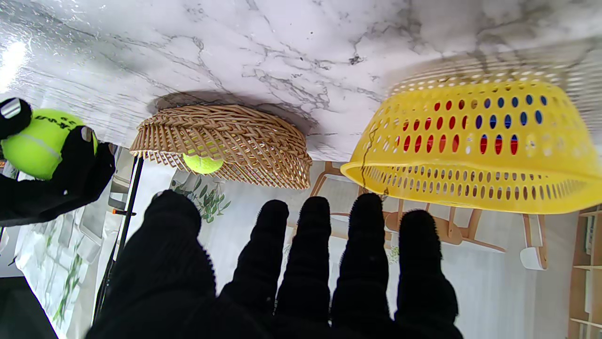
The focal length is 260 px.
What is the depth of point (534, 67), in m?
0.151
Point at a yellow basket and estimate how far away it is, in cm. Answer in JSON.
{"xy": [475, 150], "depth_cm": 14.3}
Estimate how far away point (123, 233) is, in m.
1.059
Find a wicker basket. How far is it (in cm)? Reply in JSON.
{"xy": [221, 141], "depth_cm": 27.8}
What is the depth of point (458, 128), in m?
0.155
